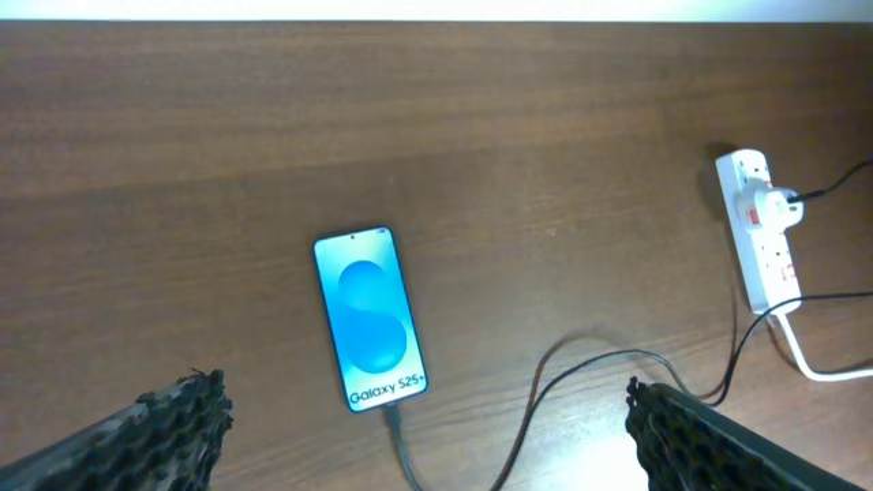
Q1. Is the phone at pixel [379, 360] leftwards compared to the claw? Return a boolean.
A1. True

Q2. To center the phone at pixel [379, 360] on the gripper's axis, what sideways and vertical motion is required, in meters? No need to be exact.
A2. 0.05 to the left; 0.20 down

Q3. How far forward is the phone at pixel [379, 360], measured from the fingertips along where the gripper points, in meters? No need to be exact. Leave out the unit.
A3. 0.24

